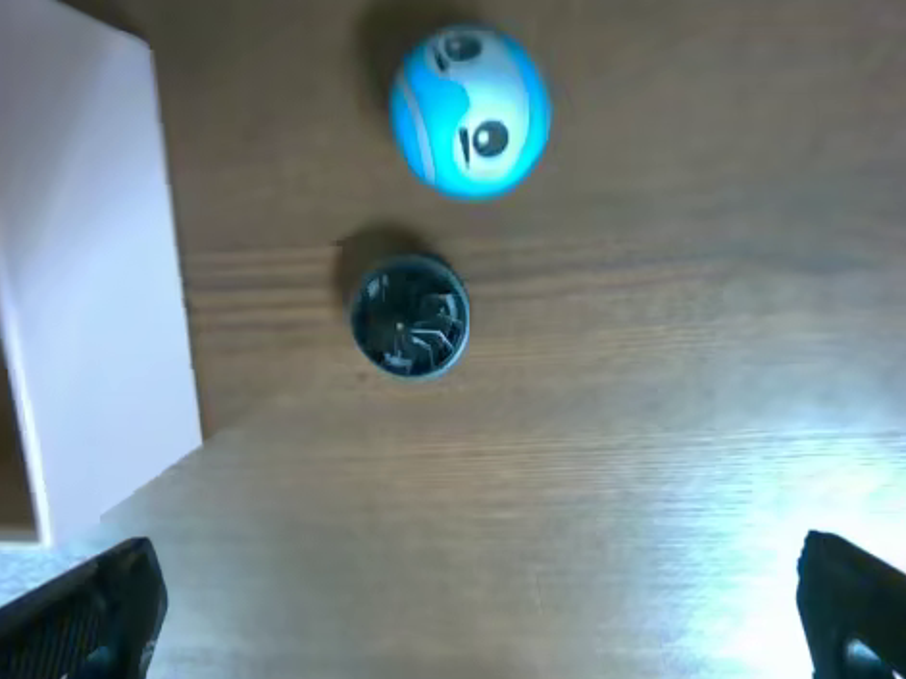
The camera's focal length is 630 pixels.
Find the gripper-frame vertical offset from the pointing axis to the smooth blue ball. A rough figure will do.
up by 58 millimeters

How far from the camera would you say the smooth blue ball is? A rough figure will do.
~209 millimeters

